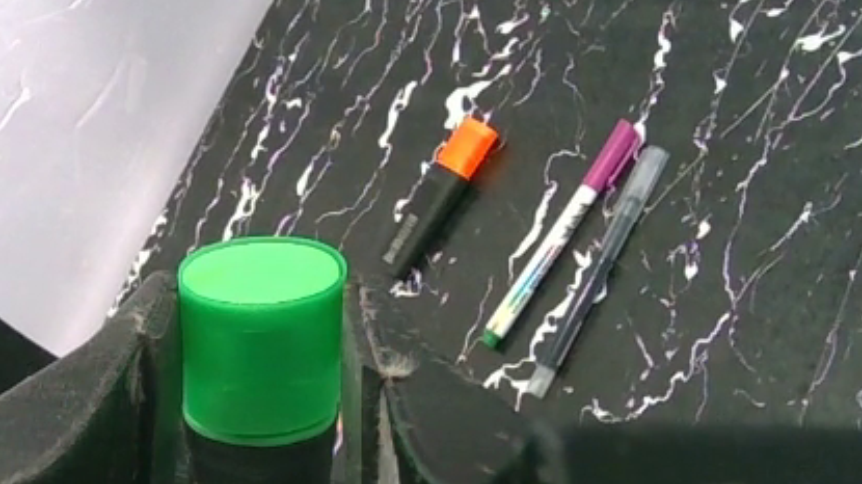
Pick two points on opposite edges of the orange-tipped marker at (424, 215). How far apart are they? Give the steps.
True size ≈ 10.5 cm
Edges: (390, 271), (482, 123)
Size in pixels = sqrt((482 - 390)^2 + (271 - 123)^2) = 174 px
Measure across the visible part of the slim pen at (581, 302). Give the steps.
True size ≈ 14.2 cm
Edges: (536, 396), (658, 148)
Size in pixels = sqrt((658 - 536)^2 + (396 - 148)^2) = 276 px
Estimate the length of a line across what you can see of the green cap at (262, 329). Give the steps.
True size ≈ 3.4 cm
Edges: (262, 237), (262, 445)
Size in pixels = 445 - 237 = 208 px
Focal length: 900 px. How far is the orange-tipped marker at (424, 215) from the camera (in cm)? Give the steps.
Distance from the camera = focal length * true size / size in pixels = 900 * 10.5 / 174 = 54.3 cm
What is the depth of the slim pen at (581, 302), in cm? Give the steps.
Distance from the camera = focal length * true size / size in pixels = 900 * 14.2 / 276 = 46.3 cm
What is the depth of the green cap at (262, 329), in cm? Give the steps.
Distance from the camera = focal length * true size / size in pixels = 900 * 3.4 / 208 = 14.7 cm
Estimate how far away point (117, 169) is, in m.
0.754
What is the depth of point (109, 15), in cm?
72.9
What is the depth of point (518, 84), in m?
0.557
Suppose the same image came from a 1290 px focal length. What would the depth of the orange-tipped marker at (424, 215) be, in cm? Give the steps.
Distance from the camera = focal length * true size / size in pixels = 1290 * 10.5 / 174 = 77.8 cm
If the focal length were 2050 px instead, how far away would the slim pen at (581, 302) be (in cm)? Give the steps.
Distance from the camera = focal length * true size / size in pixels = 2050 * 14.2 / 276 = 105.5 cm
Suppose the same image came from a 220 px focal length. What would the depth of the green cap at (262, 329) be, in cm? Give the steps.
Distance from the camera = focal length * true size / size in pixels = 220 * 3.4 / 208 = 3.6 cm
